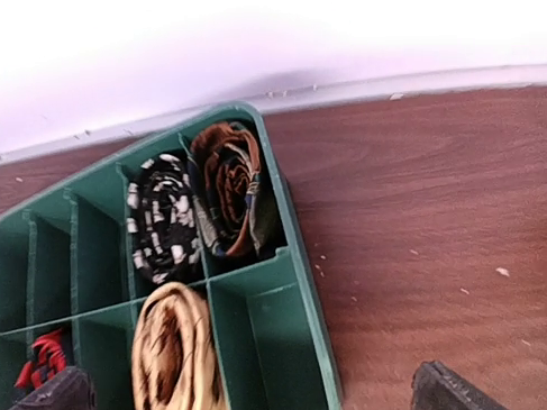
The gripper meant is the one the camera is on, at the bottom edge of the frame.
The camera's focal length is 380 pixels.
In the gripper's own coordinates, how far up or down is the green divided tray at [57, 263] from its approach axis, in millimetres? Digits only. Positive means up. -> -107
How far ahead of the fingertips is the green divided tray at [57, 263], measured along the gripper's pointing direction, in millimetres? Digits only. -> 209
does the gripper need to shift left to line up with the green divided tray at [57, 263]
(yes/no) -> yes
